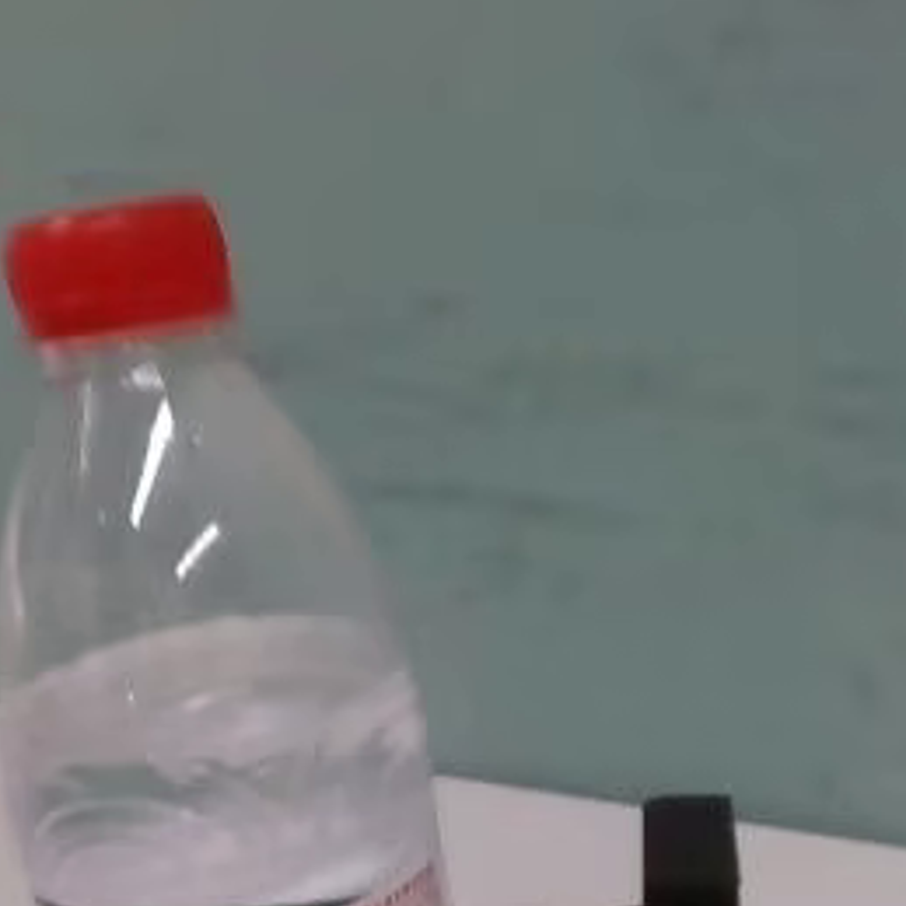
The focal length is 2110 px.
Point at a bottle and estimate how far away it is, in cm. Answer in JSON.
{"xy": [211, 722], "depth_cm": 30.3}
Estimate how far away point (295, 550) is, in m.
0.32
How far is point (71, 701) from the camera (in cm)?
30.7
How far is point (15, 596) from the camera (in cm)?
31.4
